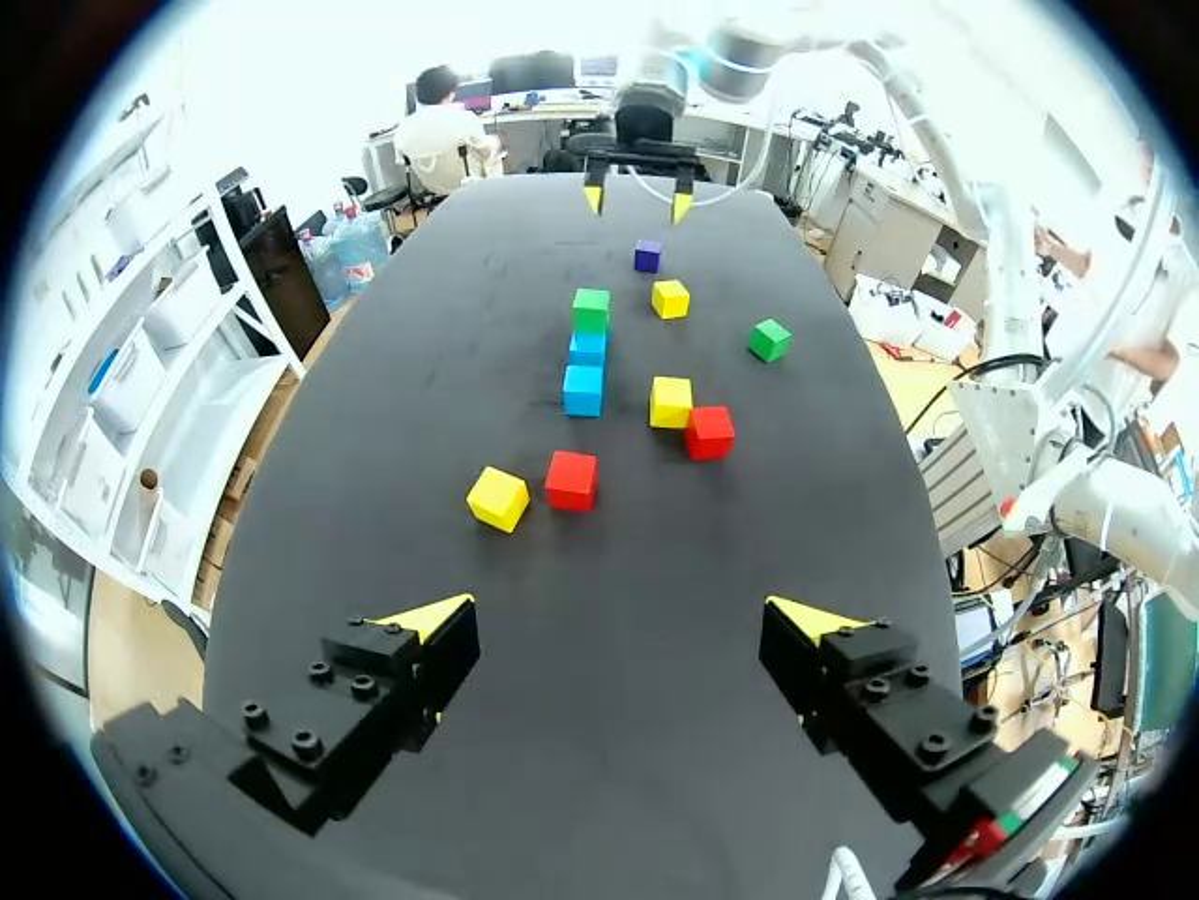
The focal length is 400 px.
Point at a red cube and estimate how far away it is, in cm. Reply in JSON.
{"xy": [572, 469], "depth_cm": 27.0}
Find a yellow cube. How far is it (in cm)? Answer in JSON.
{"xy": [497, 497], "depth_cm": 25.5}
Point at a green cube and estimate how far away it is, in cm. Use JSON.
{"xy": [769, 338], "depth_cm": 36.4}
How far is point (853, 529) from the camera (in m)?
0.286
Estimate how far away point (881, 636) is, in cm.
6.6
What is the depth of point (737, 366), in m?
0.379
